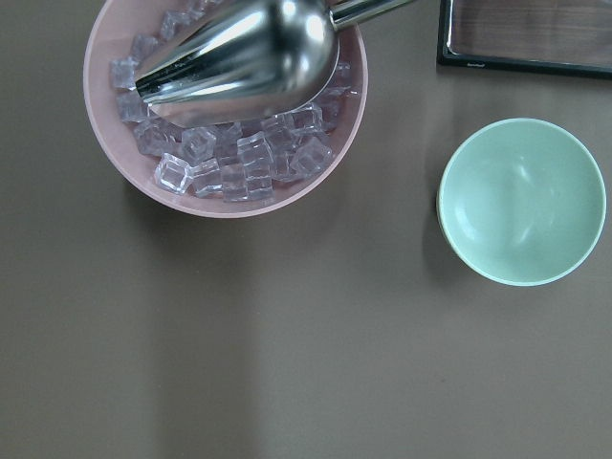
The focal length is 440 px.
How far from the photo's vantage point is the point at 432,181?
405mm

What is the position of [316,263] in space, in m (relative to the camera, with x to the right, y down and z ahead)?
(0.008, 0.032, 0.401)

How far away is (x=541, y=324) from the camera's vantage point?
40.3 cm

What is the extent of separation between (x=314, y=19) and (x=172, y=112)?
0.121 metres

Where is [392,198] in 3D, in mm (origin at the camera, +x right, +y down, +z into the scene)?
(78, -27, 404)

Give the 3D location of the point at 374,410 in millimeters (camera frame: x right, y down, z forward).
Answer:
(60, 164, 398)

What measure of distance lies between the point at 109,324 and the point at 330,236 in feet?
0.700

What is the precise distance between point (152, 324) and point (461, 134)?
0.330 m

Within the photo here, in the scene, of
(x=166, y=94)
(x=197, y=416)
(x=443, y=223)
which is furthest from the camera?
(x=197, y=416)

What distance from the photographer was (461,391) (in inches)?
15.73

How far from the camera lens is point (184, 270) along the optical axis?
15.71 inches

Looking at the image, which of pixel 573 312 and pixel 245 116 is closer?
pixel 245 116

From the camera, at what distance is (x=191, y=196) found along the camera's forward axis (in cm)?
34.6

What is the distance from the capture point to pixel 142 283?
398 millimetres

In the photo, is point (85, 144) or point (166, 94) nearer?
point (166, 94)

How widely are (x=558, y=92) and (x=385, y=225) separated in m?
0.204

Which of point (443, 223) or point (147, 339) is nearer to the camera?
point (443, 223)

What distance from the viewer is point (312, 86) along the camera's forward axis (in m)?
0.312

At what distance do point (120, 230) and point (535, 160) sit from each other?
37.0 centimetres

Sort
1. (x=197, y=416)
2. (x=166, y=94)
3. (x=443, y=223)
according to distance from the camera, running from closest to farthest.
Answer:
(x=166, y=94) → (x=443, y=223) → (x=197, y=416)

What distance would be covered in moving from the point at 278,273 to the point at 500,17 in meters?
0.311

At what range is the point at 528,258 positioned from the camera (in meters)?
0.380

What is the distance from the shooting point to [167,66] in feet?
1.023
